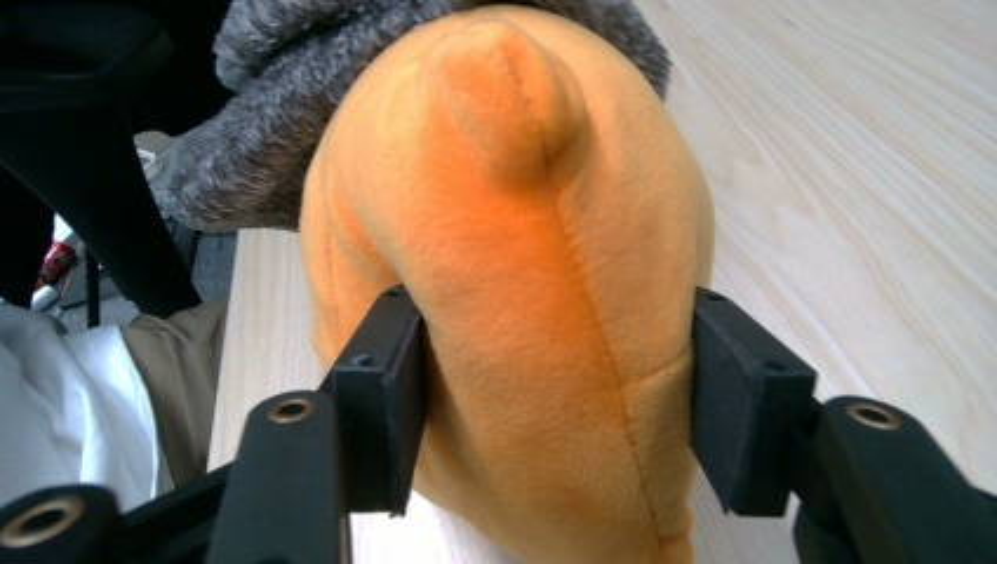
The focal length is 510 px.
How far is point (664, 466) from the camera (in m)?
0.085
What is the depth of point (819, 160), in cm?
24.0
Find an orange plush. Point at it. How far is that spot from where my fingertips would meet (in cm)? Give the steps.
Where the fingertips would meet: at (538, 312), depth ≈ 11.2 cm
Orange plush: at (506, 189), depth ≈ 7.4 cm
Forward = object depth − fingertip depth = 7.4 − 11.2 = -3.8 cm
Right of the fingertips ≈ -0.8 cm
Down from the fingertips ≈ -2.0 cm
Total distance = √(forward² + right² + down²) = √((-3.8)² + (-0.8)² + (-2.0)²) = 4.4 cm
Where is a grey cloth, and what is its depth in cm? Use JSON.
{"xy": [295, 45], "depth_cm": 13.4}
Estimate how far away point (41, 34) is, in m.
0.309
